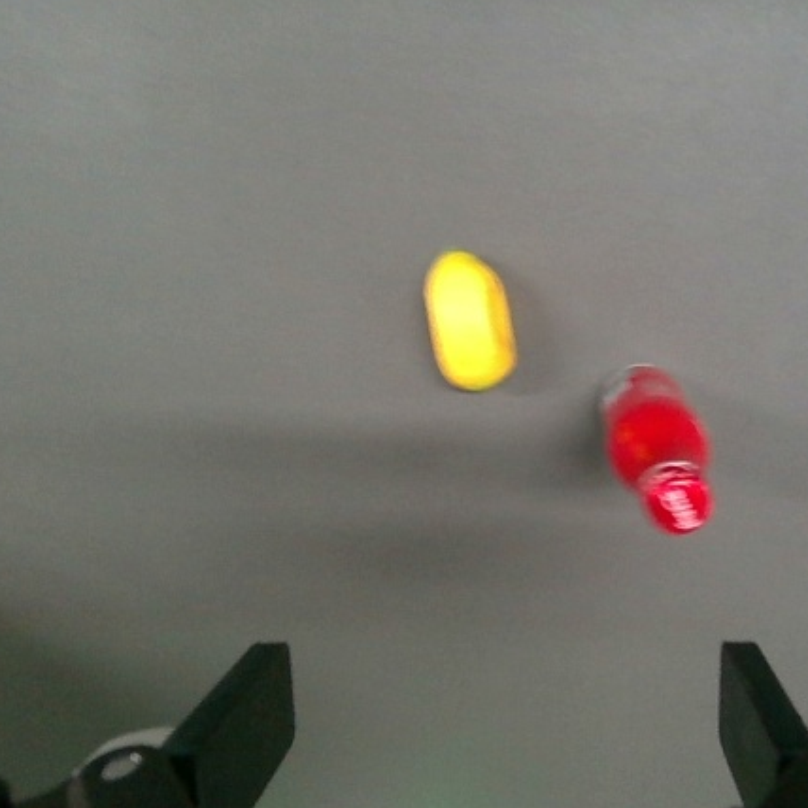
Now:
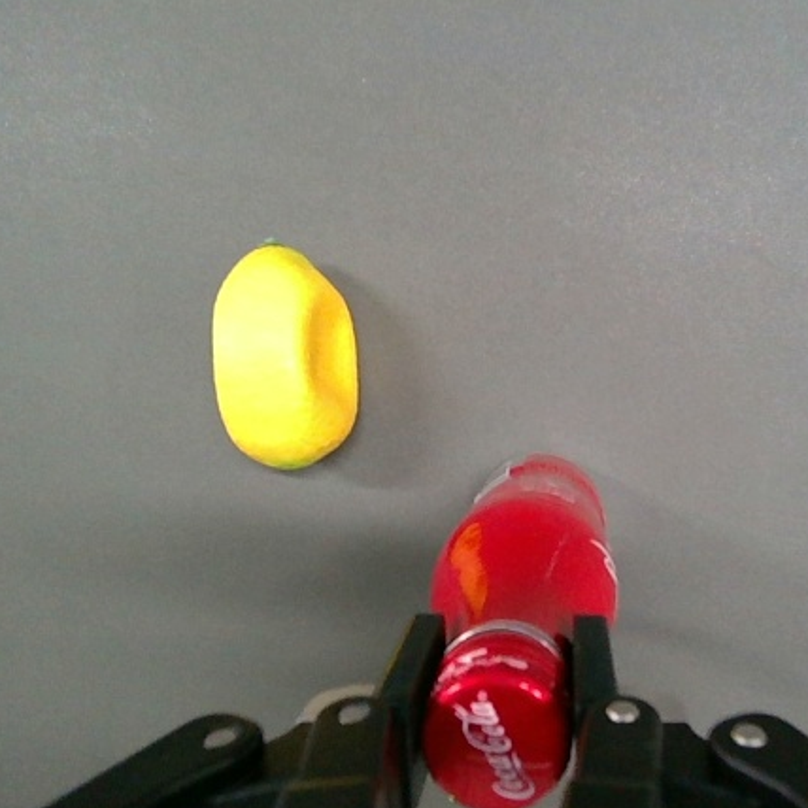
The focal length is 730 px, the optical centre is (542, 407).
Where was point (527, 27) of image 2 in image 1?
[600, 83]
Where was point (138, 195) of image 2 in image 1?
[352, 219]
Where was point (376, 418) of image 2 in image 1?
[521, 350]
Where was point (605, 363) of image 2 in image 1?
[665, 303]
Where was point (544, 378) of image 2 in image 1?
[627, 316]
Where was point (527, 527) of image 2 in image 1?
[651, 412]
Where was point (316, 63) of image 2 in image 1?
[461, 120]
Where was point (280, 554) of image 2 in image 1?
[467, 440]
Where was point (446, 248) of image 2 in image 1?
[557, 237]
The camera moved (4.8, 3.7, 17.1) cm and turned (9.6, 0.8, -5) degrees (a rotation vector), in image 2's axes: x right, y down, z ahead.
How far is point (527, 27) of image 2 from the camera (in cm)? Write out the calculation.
Same point in image 1: (600, 83)
Lens distortion: small
With the camera's turn undone = (600, 83) rotated by (-9.6, -0.8, 5) degrees = (608, 226)
Shift in y = 226 - 27 = 199 px
Pixels from centre = 226 - 407 = -181 px
Depth = (focal length * move down - pixels from centre * move ahead) / shift = (730 * 3.7 - (-181) * 17.1) / 199 = (2701 - (-3095.1)) / 199 = 5796.1 / 199 = 29.1 cm
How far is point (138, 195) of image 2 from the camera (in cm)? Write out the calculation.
Same point in image 1: (352, 219)
Lens distortion: small
With the camera's turn undone = (352, 219) rotated by (-9.6, -0.8, 5) degrees = (358, 329)
Shift in x = 358 - 138 = 220 px
Pixels from centre = 358 - 542 = -184 px
Depth = (focal length * move right - pixels from centre * move ahead) / shift = (730 * 4.8 - (-184) * 17.1) / 220 = (3504 - (-3146.4)) / 220 = 6650.4 / 220 = 30.2 cm
